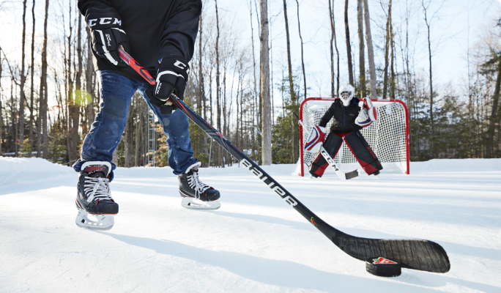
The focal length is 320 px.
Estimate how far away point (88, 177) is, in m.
1.21
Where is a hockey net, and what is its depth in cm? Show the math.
Position in the image: (375, 134)
Edges: (300, 128), (407, 138)
Apparent span = sqrt((407 - 300)^2 + (138 - 128)^2) = 107 px
True span: about 167.7 cm
Distance from the camera = focal length * true span / apparent span = 320 * 167.7 / 107 = 501.5 cm
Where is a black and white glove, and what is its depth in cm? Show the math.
Position in the image: (107, 34)
Edges: (97, 8), (119, 65)
Apparent span = sqrt((119 - 97)^2 + (65 - 8)^2) = 61 px
True span: about 23.8 cm
Distance from the camera = focal length * true span / apparent span = 320 * 23.8 / 61 = 124.9 cm
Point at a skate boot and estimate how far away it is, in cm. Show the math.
Position in the image: (95, 197)
Edges: (94, 162), (97, 229)
Apparent span = sqrt((97 - 94)^2 + (229 - 162)^2) = 67 px
True span: about 24.9 cm
Distance from the camera = focal length * true span / apparent span = 320 * 24.9 / 67 = 118.9 cm
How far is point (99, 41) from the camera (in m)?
1.22
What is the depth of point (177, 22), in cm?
134.4
